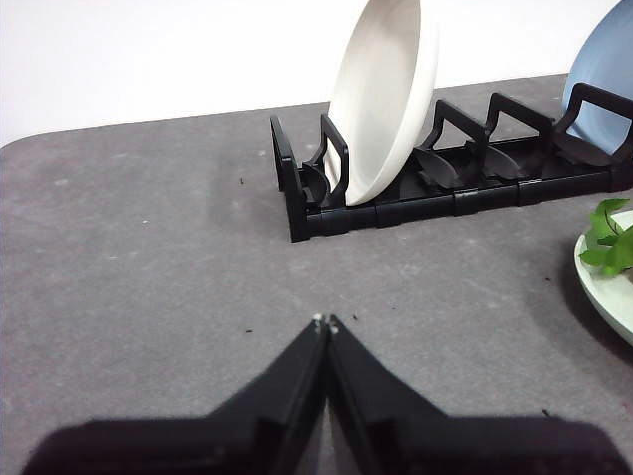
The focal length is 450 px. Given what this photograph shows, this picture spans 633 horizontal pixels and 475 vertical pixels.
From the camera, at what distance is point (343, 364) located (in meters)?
0.098

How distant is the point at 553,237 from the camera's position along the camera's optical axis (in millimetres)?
375

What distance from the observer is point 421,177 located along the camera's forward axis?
18.18 inches

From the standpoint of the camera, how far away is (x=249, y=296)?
0.338 metres

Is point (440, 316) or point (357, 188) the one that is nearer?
point (440, 316)

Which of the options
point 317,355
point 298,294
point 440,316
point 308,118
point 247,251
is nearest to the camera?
point 317,355

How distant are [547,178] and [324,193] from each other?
0.685 ft

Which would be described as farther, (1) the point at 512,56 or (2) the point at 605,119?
(1) the point at 512,56

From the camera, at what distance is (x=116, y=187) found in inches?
20.18

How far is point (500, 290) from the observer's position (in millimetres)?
323

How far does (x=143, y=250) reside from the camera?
39.9cm

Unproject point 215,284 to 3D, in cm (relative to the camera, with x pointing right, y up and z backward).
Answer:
(-7.8, -3.6, -35.3)

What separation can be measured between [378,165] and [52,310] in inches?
10.94

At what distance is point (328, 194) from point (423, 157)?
11.9 centimetres

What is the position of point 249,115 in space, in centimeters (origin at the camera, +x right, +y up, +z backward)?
(-10.4, 18.9, -70.7)

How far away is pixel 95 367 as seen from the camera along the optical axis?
28.9cm

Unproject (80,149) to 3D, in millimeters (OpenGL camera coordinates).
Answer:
(-320, 120, -626)

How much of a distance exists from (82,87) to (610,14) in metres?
0.691

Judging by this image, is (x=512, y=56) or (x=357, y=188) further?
(x=512, y=56)

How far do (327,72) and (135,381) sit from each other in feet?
1.954

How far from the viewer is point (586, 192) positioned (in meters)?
0.431

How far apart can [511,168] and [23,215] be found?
48.8 centimetres

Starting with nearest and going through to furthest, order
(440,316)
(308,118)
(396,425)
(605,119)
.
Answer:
1. (396,425)
2. (440,316)
3. (605,119)
4. (308,118)
